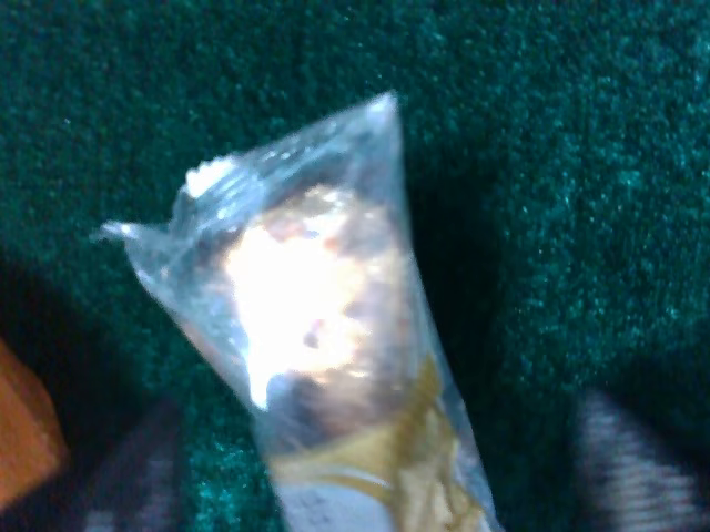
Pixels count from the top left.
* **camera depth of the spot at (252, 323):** 4 in.
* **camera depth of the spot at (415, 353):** 5 in.
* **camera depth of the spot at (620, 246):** 6 in.
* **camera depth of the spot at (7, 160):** 6 in.
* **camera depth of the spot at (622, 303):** 6 in.
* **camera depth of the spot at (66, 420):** 6 in.
